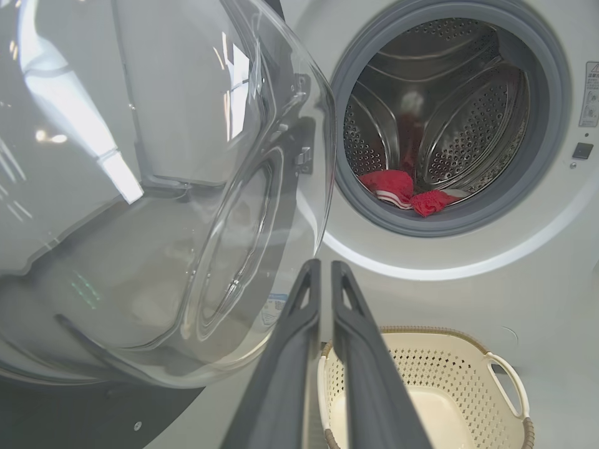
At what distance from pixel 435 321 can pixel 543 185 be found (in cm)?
29.8

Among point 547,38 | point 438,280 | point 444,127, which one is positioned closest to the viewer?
point 547,38

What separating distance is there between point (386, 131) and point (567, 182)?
16.60 inches

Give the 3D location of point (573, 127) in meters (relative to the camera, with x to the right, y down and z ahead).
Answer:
(0.350, -0.126, 0.353)

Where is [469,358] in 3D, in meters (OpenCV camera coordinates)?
(0.272, 0.215, 0.450)

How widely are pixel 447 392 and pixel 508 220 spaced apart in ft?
0.988

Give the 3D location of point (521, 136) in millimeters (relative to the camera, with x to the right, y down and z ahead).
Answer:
(331, -133, 424)

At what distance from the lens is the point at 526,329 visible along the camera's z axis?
20.13 inches

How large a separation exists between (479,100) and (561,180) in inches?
12.26

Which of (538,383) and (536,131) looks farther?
(538,383)

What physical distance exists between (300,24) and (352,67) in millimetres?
78

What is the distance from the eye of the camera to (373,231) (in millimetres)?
493

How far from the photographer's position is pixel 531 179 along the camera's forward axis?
0.393 meters

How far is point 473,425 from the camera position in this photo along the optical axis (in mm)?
401

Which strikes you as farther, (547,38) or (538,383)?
(538,383)

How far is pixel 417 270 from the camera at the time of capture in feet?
1.631

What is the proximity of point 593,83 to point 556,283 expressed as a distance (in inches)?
11.89

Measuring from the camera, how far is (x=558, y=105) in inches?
13.60

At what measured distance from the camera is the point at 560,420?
51.5 centimetres

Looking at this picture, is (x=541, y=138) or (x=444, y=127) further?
(x=444, y=127)

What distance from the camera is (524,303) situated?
480 millimetres

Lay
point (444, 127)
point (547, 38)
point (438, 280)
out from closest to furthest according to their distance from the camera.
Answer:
point (547, 38)
point (438, 280)
point (444, 127)

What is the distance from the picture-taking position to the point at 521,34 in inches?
12.95
